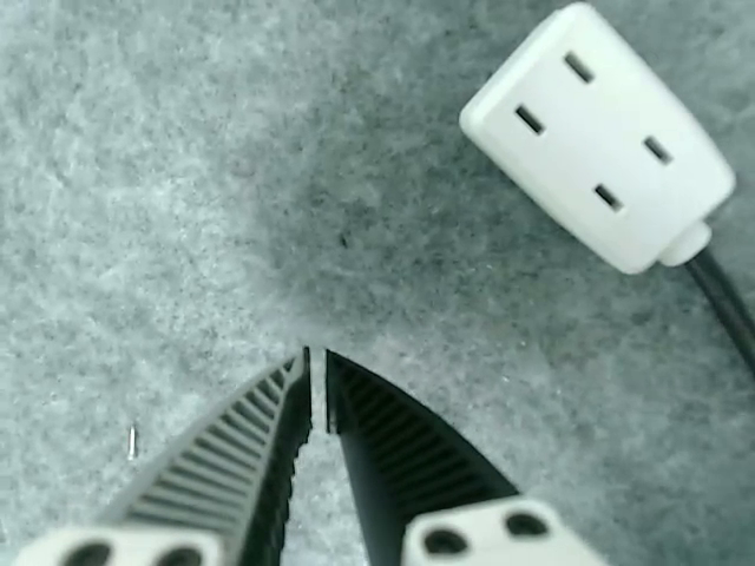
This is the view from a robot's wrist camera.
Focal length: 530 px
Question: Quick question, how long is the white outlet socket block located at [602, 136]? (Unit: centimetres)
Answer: 5.6

